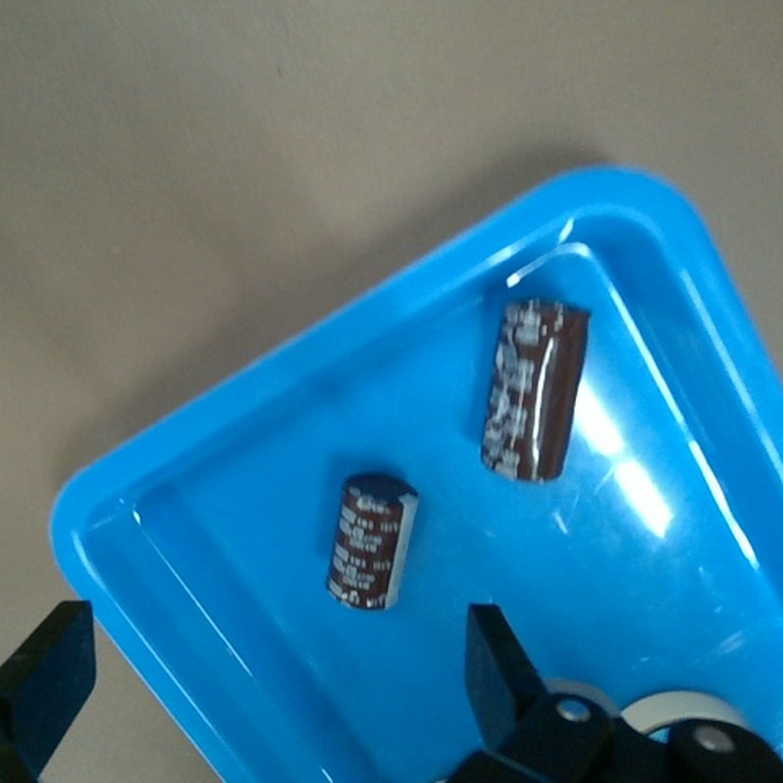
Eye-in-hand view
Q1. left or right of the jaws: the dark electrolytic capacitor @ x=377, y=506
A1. Easy: right.

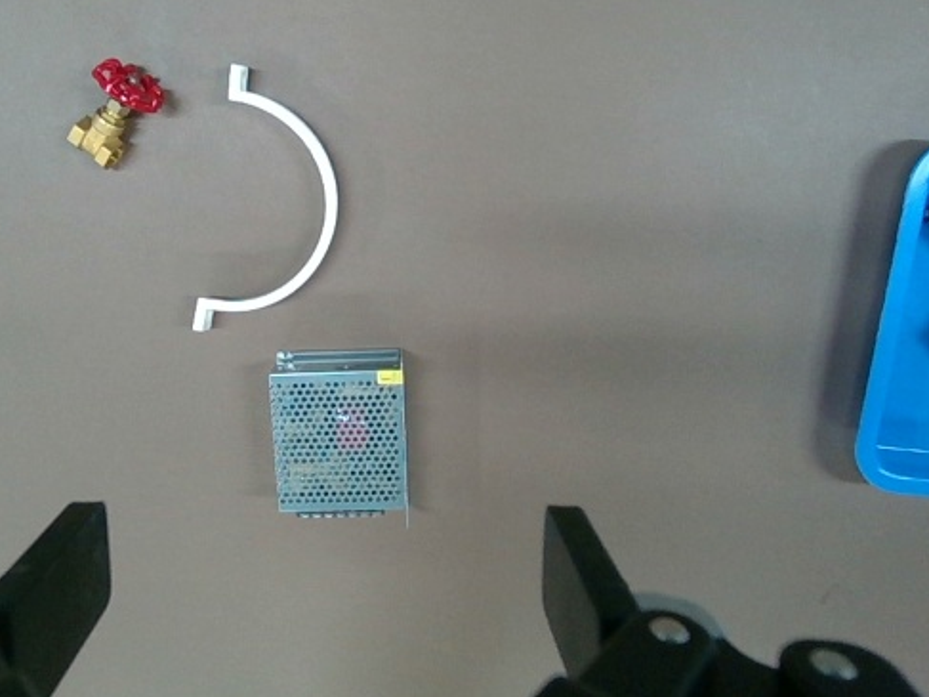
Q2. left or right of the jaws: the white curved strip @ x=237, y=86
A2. Easy: left.

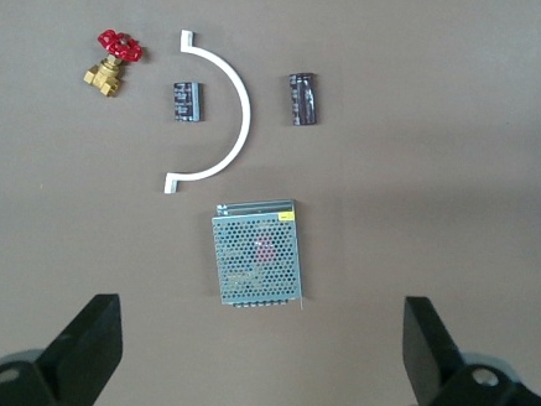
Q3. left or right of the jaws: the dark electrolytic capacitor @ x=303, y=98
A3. Easy: right.

